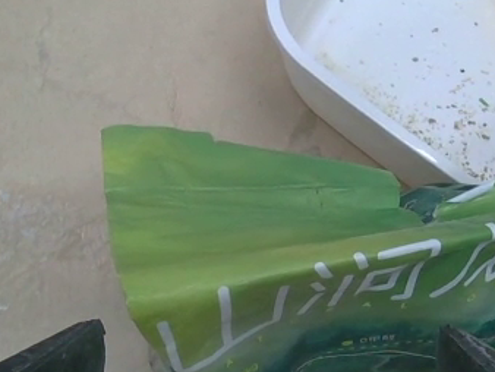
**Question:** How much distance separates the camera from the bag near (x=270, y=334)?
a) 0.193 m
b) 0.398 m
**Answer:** a

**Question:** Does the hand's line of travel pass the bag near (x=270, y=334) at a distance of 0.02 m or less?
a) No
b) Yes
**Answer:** a

